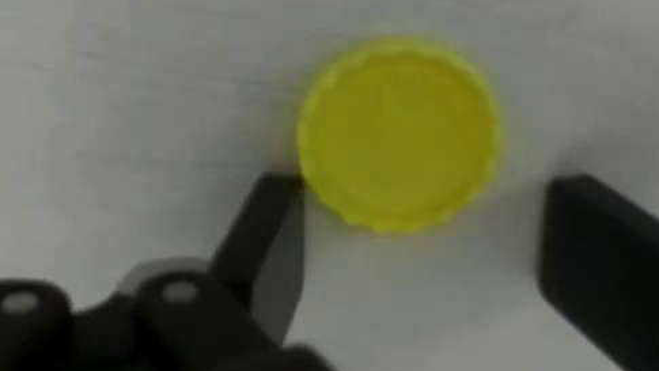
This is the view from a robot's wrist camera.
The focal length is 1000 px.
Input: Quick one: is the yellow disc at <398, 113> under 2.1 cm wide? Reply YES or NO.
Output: NO.
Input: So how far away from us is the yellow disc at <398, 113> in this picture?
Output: 15.6 cm.
